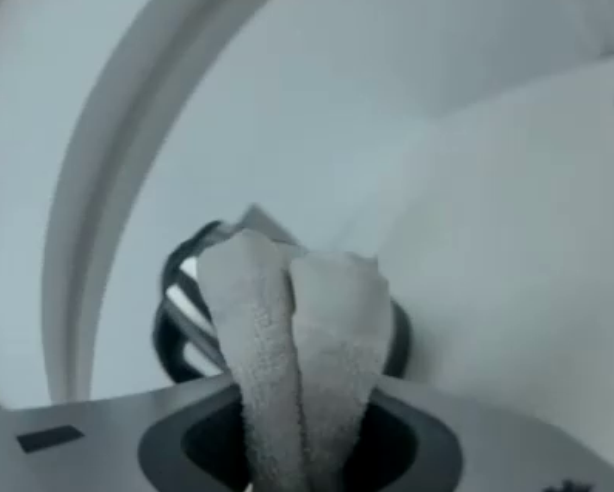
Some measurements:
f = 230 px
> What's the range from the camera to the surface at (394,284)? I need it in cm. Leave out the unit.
27.9
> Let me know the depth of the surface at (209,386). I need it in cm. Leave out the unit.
7.5
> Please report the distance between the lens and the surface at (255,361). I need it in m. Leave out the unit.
0.069
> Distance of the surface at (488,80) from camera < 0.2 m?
nope
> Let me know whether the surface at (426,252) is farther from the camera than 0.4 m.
nope
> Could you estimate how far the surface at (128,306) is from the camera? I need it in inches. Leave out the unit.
25.8
